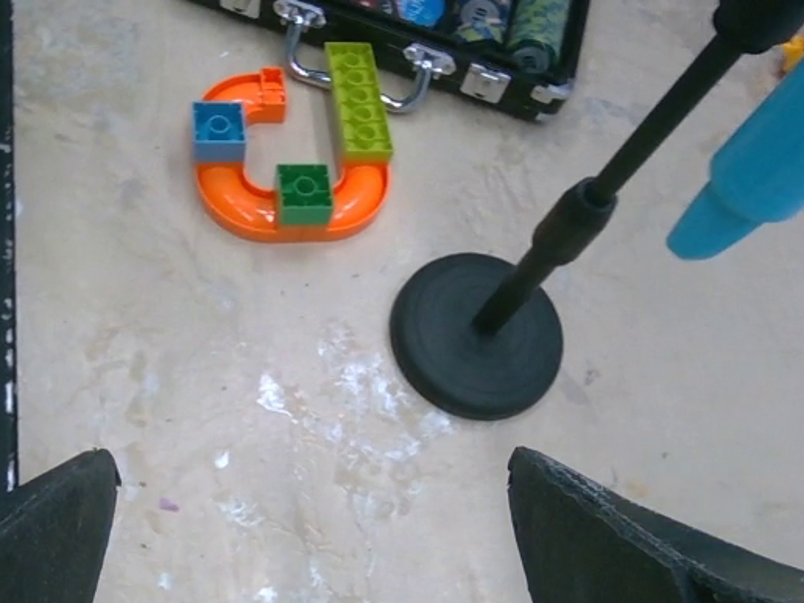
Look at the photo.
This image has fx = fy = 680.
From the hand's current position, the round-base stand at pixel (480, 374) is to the right.
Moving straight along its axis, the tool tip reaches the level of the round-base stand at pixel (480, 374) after 0.198 metres.
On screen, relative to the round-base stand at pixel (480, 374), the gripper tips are lower.
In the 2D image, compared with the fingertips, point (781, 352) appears higher.
